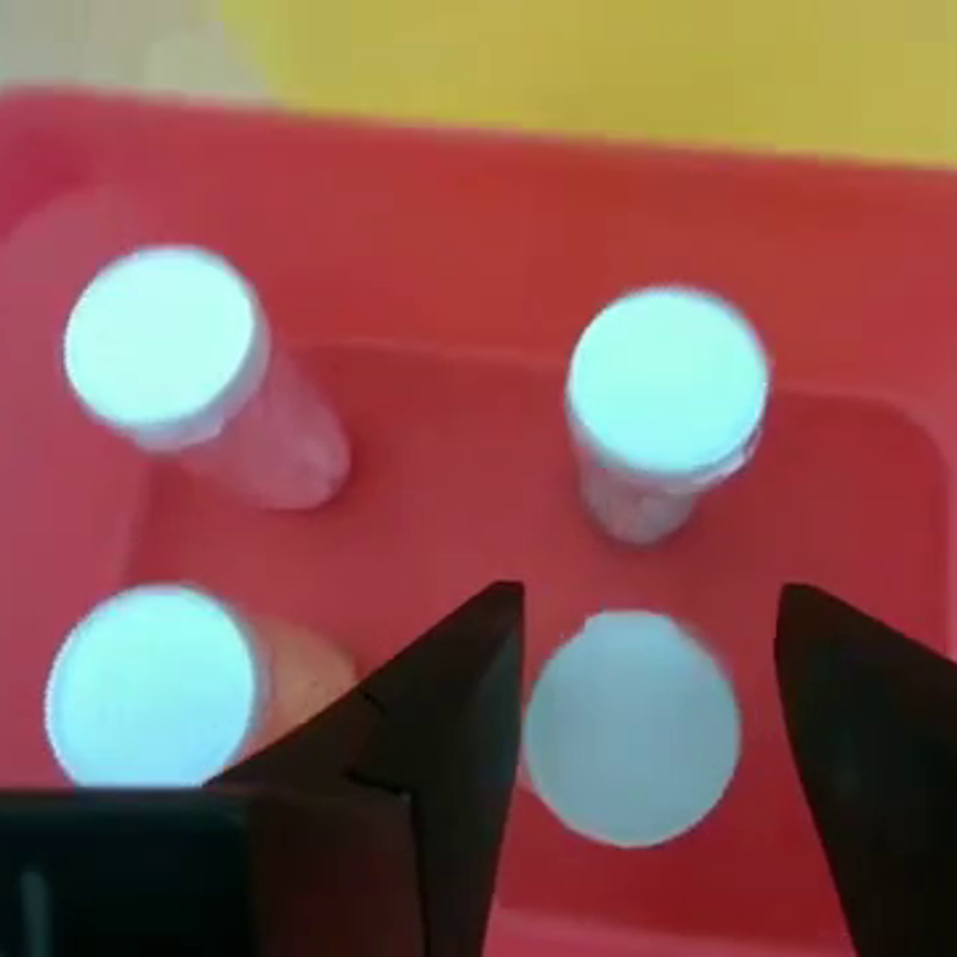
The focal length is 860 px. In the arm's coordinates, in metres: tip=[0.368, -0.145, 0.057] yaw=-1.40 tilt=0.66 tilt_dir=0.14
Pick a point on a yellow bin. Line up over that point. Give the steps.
Yellow bin: pixel (926, 81)
Going straight down, the gripper lands at: (650, 638)
Offset right in the picture ≈ 0.055 m
Offset up in the picture ≈ 0.103 m
Picture right, in the arm's axes = (cos(yaw), sin(yaw)) = (cos(-1.40), sin(-1.40)) = (0.170, -0.985)
Picture up, in the arm's axes = (-sin(yaw), cos(yaw)) = (0.985, 0.170)
Move = offset right × picture right + offset up × picture up = 0.055 × (0.170, -0.985) + 0.103 × (0.985, 0.170) = (0.111, -0.037) m
Goal = tip + move = (0.368, -0.145) + (0.111, -0.037) = (0.479, -0.182) m
Length of the move = √(0.111² + (-0.037)²) = 0.117 m
Lined up to begin with (within 0.02 m)? 0.117 ≥ 0.02, so no
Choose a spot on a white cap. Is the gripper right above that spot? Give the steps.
White cap: pixel (152, 695)
Going straight down, the gripper lands at: (650, 638)
Offset right in the picture ≈ -0.061 m
Offset up in the picture ≈ -0.008 m
Picture right, in the arm's axes = (cos(yaw), sin(yaw)) = (cos(-1.40), sin(-1.40)) = (0.170, -0.985)
Picture up, in the arm's axes = (-sin(yaw), cos(yaw)) = (0.985, 0.170)
Move = offset right × picture right + offset up × picture up = -0.061 × (0.170, -0.985) + (-0.008) × (0.985, 0.170) = (-0.018, 0.059) m
Goal = tip + move = (0.368, -0.145) + (-0.018, 0.059) = (0.350, -0.086) m
Length of the move = √((-0.018)² + 0.059²) = 0.062 m
Lined up (within 0.02 m)? 0.062 ≥ 0.02, so no
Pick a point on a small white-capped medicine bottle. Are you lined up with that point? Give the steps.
Small white-capped medicine bottle: pixel (665, 394)
Going straight down, the gripper lands at: (650, 638)
Offset right in the picture ≈ 0.002 m
Offset up in the picture ≈ 0.031 m
Picture right, in the arm's axes = (cos(yaw), sin(yaw)) = (cos(-1.40), sin(-1.40)) = (0.170, -0.985)
Picture up, in the arm's axes = (-sin(yaw), cos(yaw)) = (0.985, 0.170)
Move = offset right × picture right + offset up × picture up = 0.002 × (0.170, -0.985) + 0.031 × (0.985, 0.170) = (0.031, 0.003) m
Goal = tip + move = (0.368, -0.145) + (0.031, 0.003) = (0.399, -0.142) m
Length of the move = √(0.031² + 0.003²) = 0.031 m
Lined up (within 0.02 m)? 0.031 ≥ 0.02, so no
